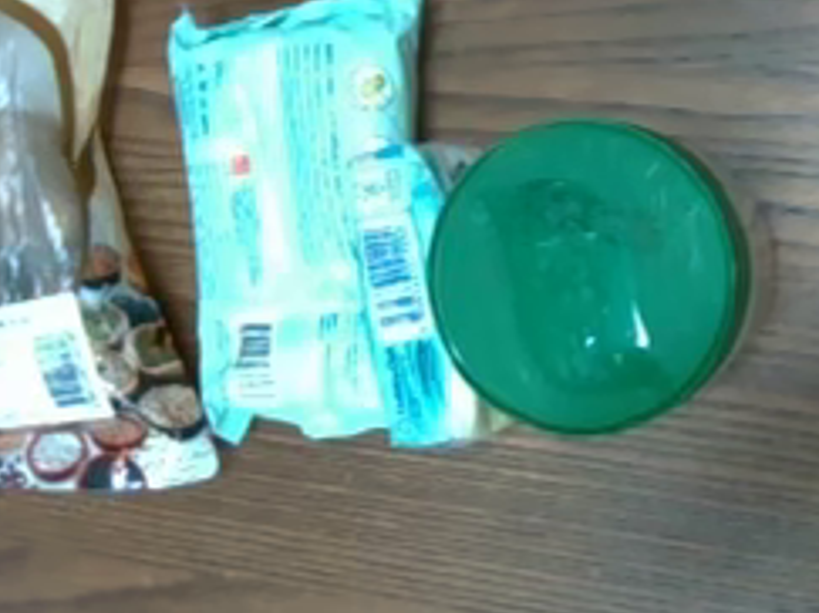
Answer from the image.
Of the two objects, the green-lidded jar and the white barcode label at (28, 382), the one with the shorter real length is the white barcode label.
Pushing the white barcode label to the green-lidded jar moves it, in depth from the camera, closer
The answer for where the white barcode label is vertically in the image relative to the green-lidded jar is down.
